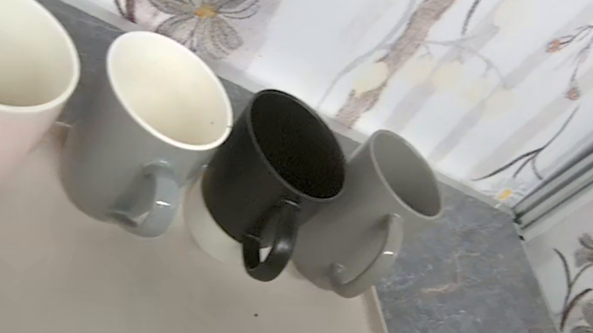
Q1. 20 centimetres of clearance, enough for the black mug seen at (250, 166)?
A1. Yes

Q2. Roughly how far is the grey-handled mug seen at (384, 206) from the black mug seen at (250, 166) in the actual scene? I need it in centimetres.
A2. About 10.7 centimetres

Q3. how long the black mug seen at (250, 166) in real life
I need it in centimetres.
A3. About 10.4 centimetres

